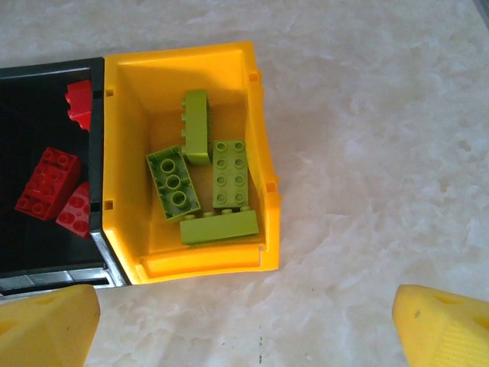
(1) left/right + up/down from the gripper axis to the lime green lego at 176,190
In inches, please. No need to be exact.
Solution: 2 inches to the left, then 2 inches down.
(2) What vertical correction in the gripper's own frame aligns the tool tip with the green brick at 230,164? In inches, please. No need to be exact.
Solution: 1 inch down.
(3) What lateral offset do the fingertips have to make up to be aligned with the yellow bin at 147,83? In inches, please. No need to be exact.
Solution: 3 inches to the left.
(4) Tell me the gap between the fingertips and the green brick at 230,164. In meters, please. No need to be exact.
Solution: 0.19 meters.
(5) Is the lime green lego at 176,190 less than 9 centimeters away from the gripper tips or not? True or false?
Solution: False.
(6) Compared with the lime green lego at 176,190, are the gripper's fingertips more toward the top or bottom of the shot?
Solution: The gripper's fingertips are closer to the bottom edge than the lime green lego at 176,190.
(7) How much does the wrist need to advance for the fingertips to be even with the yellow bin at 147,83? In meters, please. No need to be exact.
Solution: 0.20 meters.
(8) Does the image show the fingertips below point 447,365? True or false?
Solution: False.
